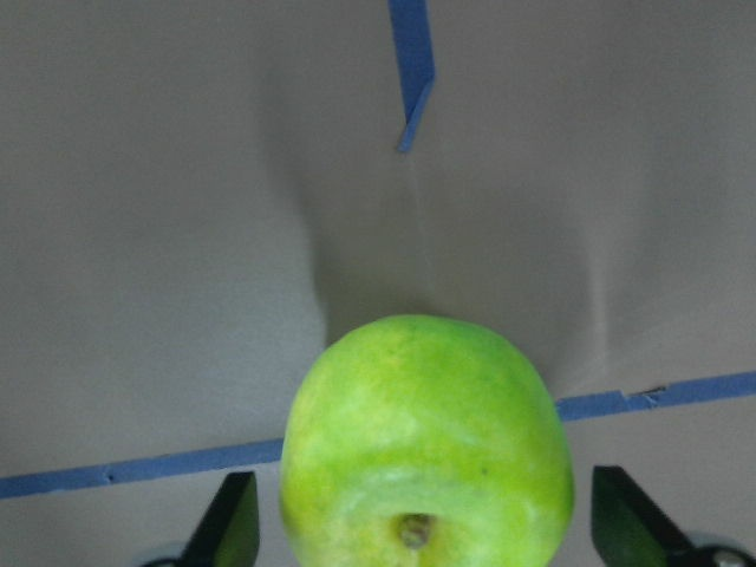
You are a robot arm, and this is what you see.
Up or down from the gripper's aim in the wrist cam: how far to the apple at (427, 455), in cm? Digits only. Count up as positive. +2.4
